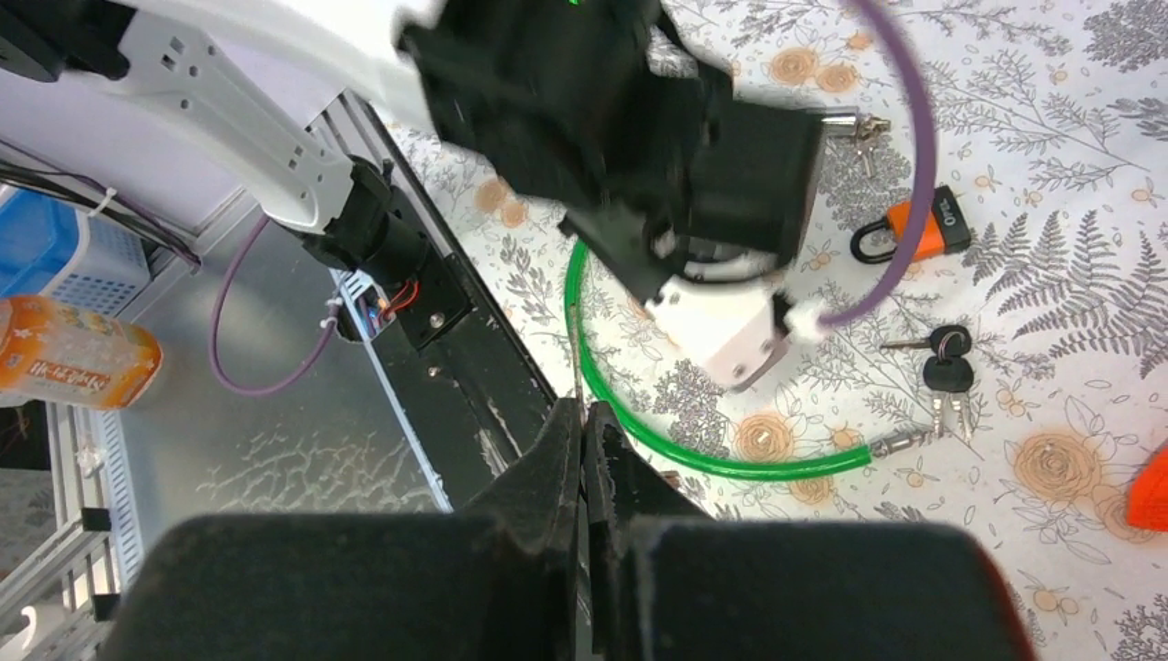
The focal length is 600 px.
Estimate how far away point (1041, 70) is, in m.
0.431
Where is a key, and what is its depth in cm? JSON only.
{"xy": [951, 340], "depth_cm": 38.9}
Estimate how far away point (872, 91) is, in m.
0.477
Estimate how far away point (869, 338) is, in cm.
41.9
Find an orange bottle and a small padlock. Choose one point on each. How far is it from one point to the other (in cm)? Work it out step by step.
Orange bottle: pixel (79, 357), depth ≈ 63.7 cm
Small padlock: pixel (946, 240), depth ≈ 40.0 cm
Gap in the image plane ≈ 79.9 cm
Depth gap = 63.7 − 40.0 = 23.7 cm
Straight-line distance = √(gap in the image plane² + depth gap²) = √(79.9² + 23.7²) = 83.3 cm
